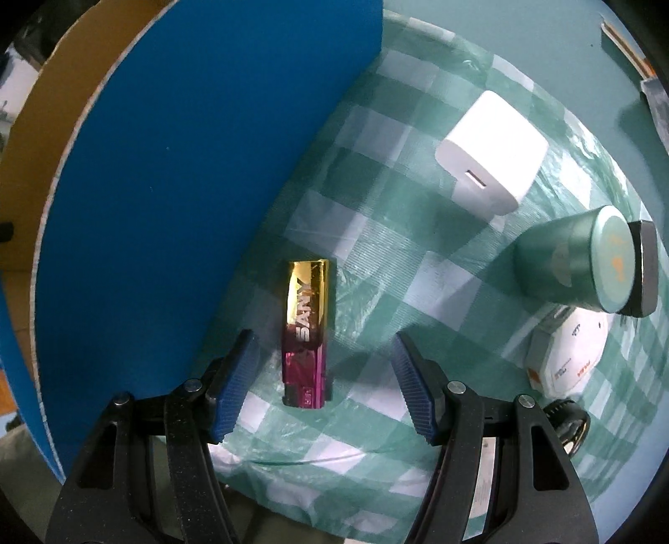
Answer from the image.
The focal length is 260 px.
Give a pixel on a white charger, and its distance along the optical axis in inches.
<491, 151>, 4 inches
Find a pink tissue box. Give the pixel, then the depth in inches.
I can't find the pink tissue box in this picture.
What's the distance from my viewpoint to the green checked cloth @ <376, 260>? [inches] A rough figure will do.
5 inches.
